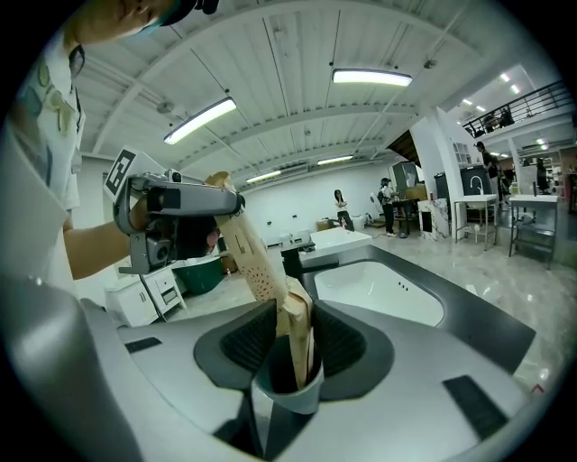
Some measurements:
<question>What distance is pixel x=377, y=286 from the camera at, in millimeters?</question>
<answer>About 472mm.</answer>
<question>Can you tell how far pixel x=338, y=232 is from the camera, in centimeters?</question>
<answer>About 262.8cm.</answer>
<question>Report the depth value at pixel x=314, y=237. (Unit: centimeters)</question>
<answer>About 276.7cm.</answer>
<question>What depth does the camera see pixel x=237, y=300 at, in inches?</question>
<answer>About 79.3in.</answer>
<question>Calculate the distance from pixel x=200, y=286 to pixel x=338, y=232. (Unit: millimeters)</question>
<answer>About 3055mm.</answer>
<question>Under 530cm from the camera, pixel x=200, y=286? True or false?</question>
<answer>True.</answer>
